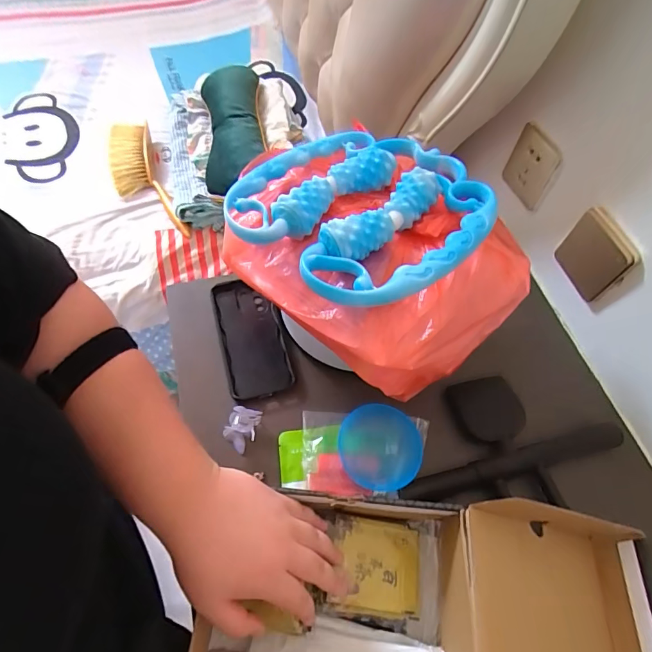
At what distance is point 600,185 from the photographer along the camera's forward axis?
0.519m

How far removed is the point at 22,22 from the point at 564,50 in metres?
1.482

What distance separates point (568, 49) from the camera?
1.478 ft

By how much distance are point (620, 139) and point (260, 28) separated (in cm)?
107.6

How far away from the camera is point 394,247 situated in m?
0.386

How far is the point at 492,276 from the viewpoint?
0.378 m

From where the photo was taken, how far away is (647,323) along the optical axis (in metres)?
0.728

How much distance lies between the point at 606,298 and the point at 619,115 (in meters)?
0.202

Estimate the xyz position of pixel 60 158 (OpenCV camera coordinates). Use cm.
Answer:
(-60.4, -38.2, 94.8)

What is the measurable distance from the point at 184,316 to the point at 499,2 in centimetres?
49.9

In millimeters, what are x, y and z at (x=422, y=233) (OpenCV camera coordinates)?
(89, -85, 384)

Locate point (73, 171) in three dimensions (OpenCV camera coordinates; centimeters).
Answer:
(-65.7, -40.3, 108.3)

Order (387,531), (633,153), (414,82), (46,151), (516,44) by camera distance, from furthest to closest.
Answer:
(46,151)
(414,82)
(633,153)
(516,44)
(387,531)

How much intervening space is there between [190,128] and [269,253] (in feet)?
2.386

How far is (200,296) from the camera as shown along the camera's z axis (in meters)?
0.554

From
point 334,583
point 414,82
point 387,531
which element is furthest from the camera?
point 414,82

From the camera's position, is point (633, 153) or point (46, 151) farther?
point (46, 151)

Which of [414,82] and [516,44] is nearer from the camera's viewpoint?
[516,44]

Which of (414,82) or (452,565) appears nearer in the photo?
(452,565)

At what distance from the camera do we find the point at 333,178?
0.410m

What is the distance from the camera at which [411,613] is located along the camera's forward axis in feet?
1.181

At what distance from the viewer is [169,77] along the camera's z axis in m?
1.106

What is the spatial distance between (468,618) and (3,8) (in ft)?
5.931
